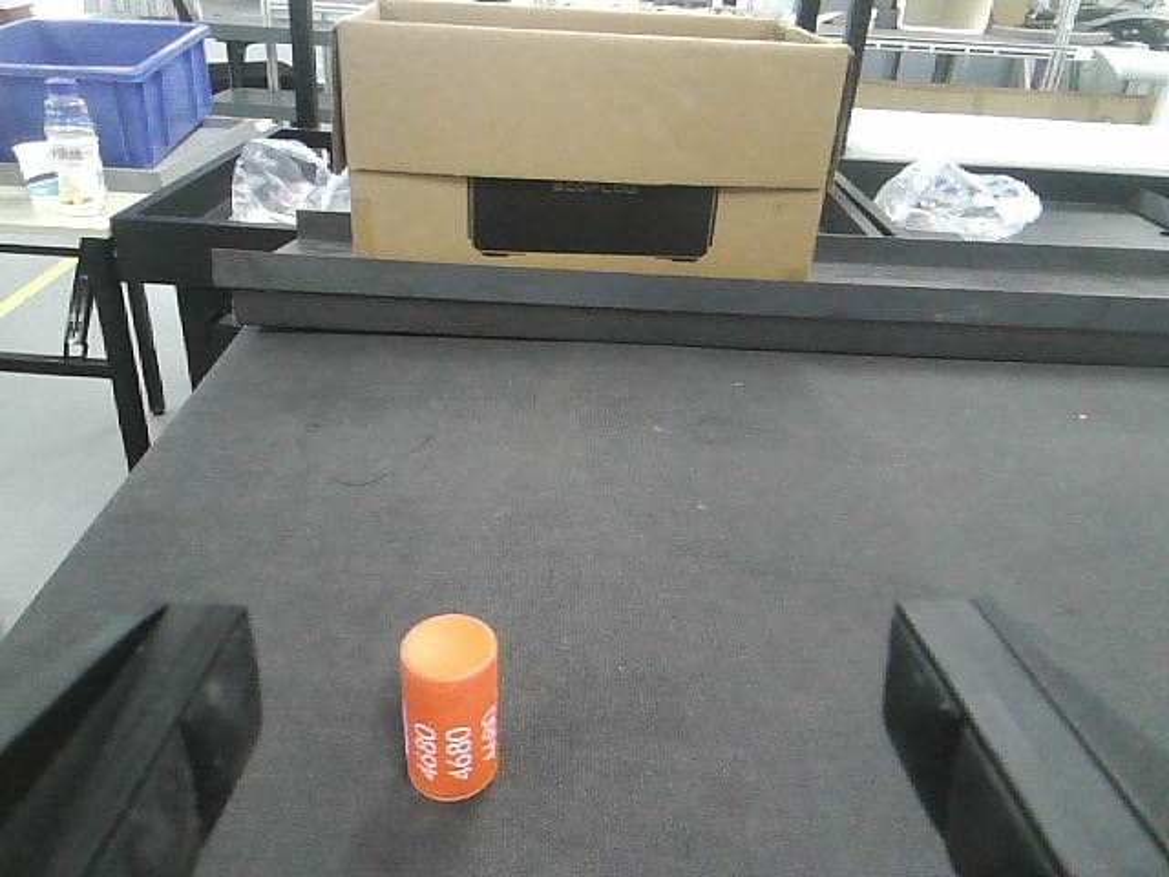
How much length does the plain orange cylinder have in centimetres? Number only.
8.9
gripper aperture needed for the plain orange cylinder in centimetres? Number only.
4.4
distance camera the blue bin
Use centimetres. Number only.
133.7
